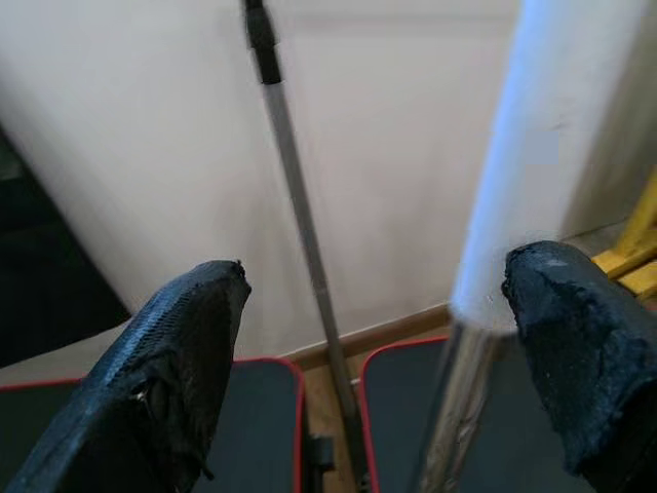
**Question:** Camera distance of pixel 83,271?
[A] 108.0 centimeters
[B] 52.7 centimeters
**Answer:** B

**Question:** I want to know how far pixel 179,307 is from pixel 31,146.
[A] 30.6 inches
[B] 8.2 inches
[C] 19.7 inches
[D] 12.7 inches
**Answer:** C

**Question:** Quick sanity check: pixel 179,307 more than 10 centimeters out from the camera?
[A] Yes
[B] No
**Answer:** B

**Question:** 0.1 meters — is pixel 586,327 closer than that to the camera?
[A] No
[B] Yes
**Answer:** B

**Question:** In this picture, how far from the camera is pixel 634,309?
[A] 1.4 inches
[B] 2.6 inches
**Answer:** B

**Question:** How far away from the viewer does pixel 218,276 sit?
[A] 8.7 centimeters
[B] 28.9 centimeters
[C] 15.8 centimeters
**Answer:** A

